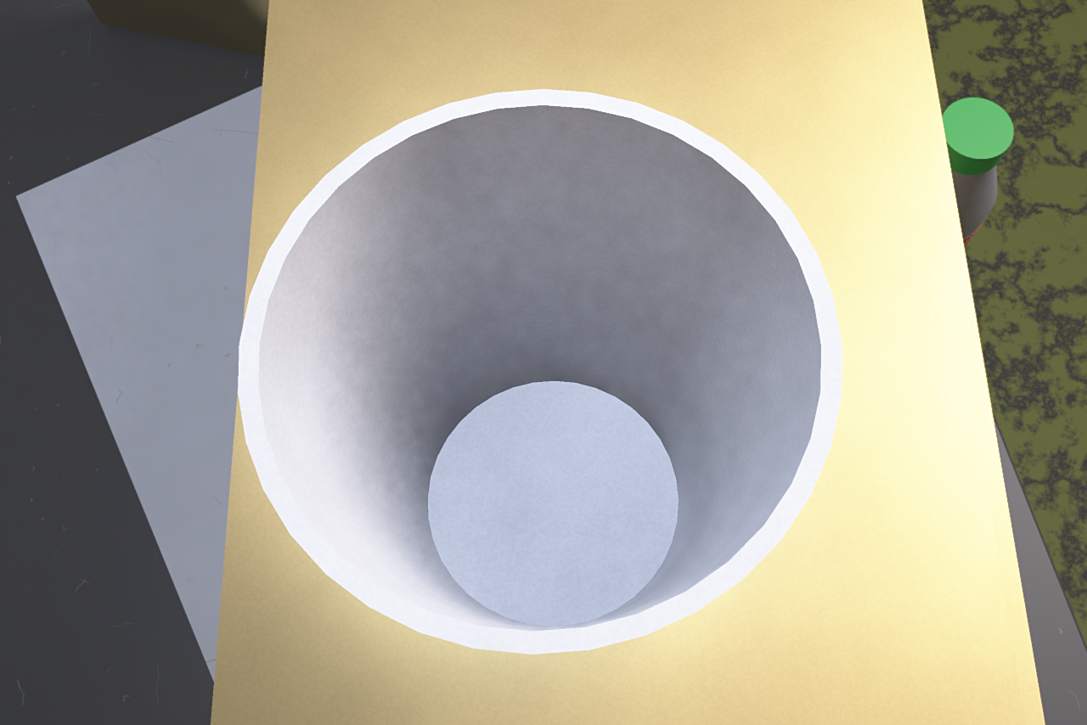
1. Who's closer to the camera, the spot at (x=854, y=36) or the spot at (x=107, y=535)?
The spot at (x=854, y=36).
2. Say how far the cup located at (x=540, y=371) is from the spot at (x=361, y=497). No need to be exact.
7 centimeters.
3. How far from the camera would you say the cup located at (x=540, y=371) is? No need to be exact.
26 centimeters.
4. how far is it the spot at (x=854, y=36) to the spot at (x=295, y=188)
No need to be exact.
15 centimeters.
